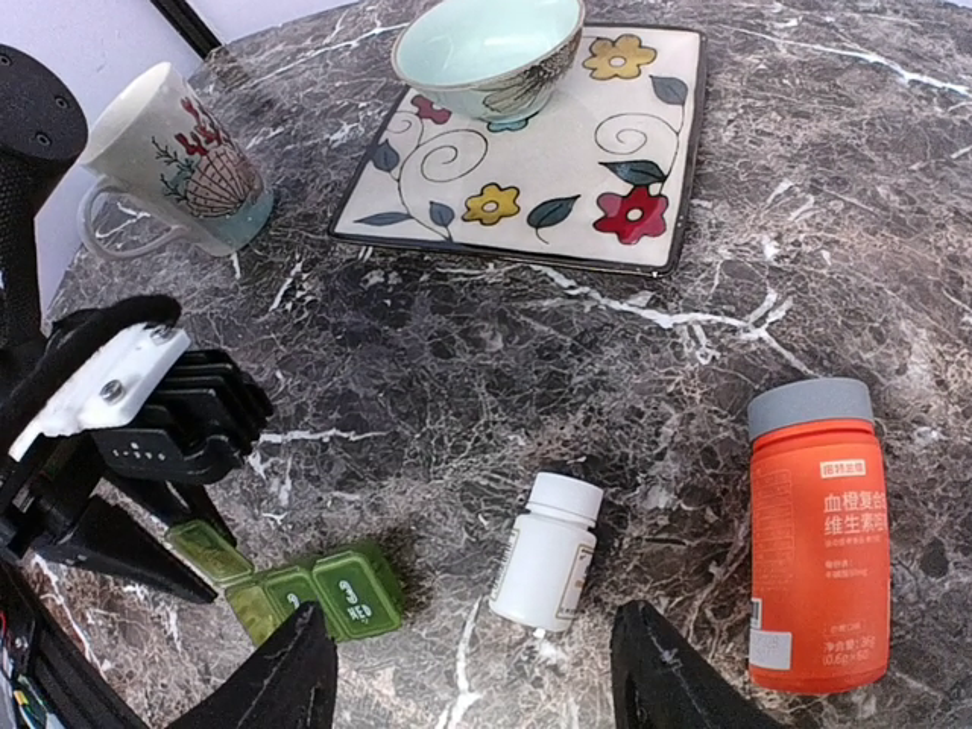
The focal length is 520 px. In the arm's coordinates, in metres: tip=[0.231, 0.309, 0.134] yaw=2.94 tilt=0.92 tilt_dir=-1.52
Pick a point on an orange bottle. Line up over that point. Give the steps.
Orange bottle: at (822, 545)
Where the gripper would land: (556, 610)
Gap right in the picture ≈ 0.094 m
Gap up in the picture ≈ 0.011 m
Picture right, in the arm's axes = (cos(yaw), sin(yaw)) = (cos(2.94), sin(2.94)) = (-0.980, 0.200)
Picture up, in the arm's axes = (-sin(yaw), cos(yaw)) = (-0.200, -0.980)
Move = gap right * picture right + gap up * picture up = 0.094 * (-0.980, 0.200) + 0.011 * (-0.200, -0.980) = (-0.094, 0.008) m
Target = tip + move = (0.231, 0.309) + (-0.094, 0.008) = (0.137, 0.317) m
Distance to move = sqrt((-0.094)^2 + 0.008^2) = 0.094 m
Lined up to begin with (within 0.02 m)? 0.094 >= 0.02, so no
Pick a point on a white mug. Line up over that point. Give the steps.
White mug: at (160, 151)
Where the gripper would land: (556, 610)
Gap right in the picture ≈ -0.211 m
Gap up in the picture ≈ 0.245 m
Picture right, in the arm's axes = (cos(yaw), sin(yaw)) = (cos(2.94), sin(2.94)) = (-0.980, 0.200)
Picture up, in the arm's axes = (-sin(yaw), cos(yaw)) = (-0.200, -0.980)
Move = gap right * picture right + gap up * picture up = -0.211 * (-0.980, 0.200) + 0.245 * (-0.200, -0.980) = (0.158, -0.282) m
Target = tip + move = (0.231, 0.309) + (0.158, -0.282) = (0.389, 0.027) m
Distance to move = sqrt(0.158^2 + (-0.282)^2) = 0.323 m
Lined up to begin with (within 0.02 m)? 0.323 >= 0.02, so no
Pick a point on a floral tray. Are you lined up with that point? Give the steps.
Floral tray: at (582, 186)
Where the gripper would land: (556, 610)
Gap right in the picture ≈ 0.026 m
Gap up in the picture ≈ 0.211 m
Picture right, in the arm's axes = (cos(yaw), sin(yaw)) = (cos(2.94), sin(2.94)) = (-0.980, 0.200)
Picture up, in the arm's axes = (-sin(yaw), cos(yaw)) = (-0.200, -0.980)
Move = gap right * picture right + gap up * picture up = 0.026 * (-0.980, 0.200) + 0.211 * (-0.200, -0.980) = (-0.068, -0.202) m
Target = tip + move = (0.231, 0.309) + (-0.068, -0.202) = (0.163, 0.107) m
Distance to move = sqrt((-0.068)^2 + (-0.202)^2) = 0.213 m
Lined up (within 0.02 m)? 0.213 >= 0.02, so no
